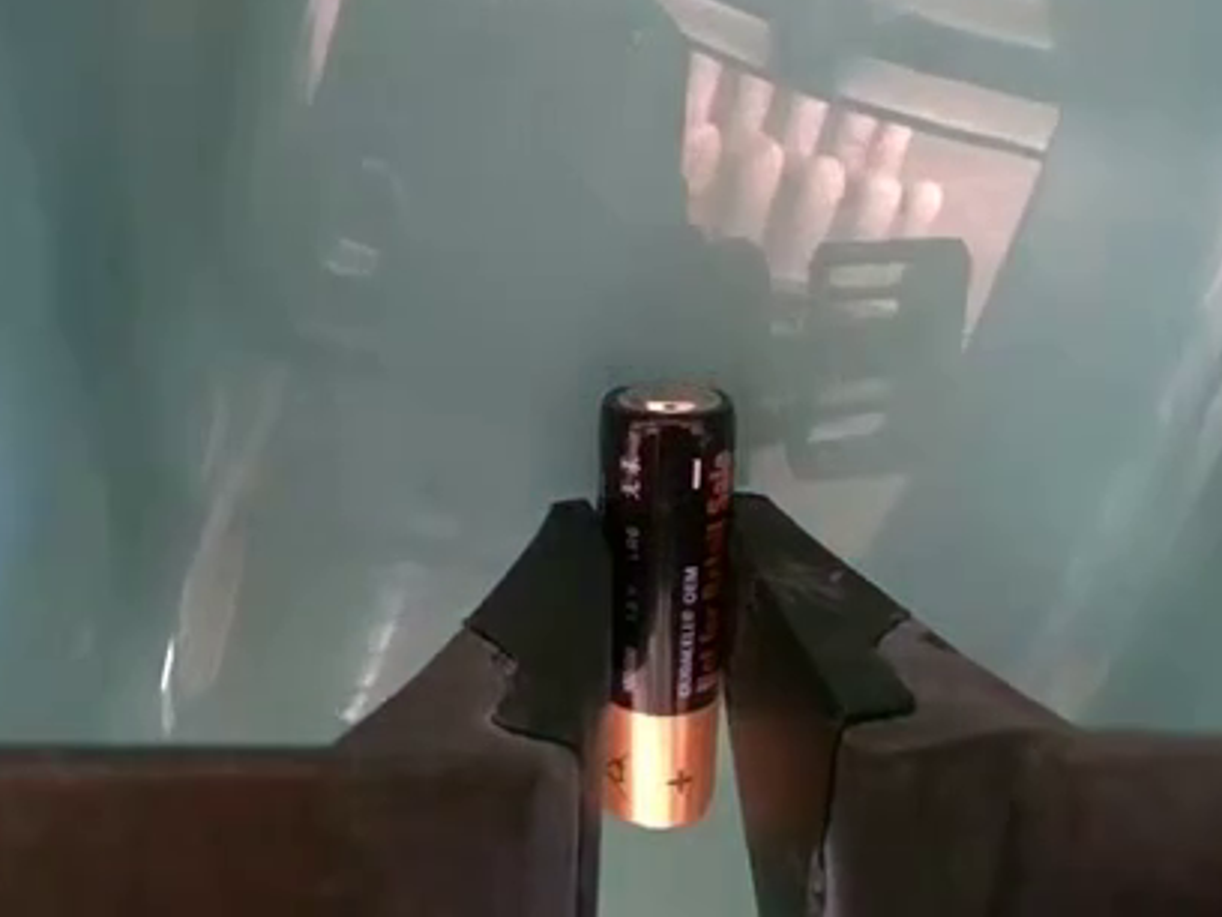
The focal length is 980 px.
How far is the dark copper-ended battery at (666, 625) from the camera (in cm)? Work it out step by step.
Real span ≈ 4.4 cm
Endpoints: (666, 385), (666, 828)
Span in the image = 828 − 385 = 443 px
Distance from the camera = focal length × real span ÷ span in the image = 980 × 4.4 ÷ 443 = 9.7 cm
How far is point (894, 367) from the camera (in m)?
0.106
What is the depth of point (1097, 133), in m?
0.099
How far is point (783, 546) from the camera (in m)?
0.090
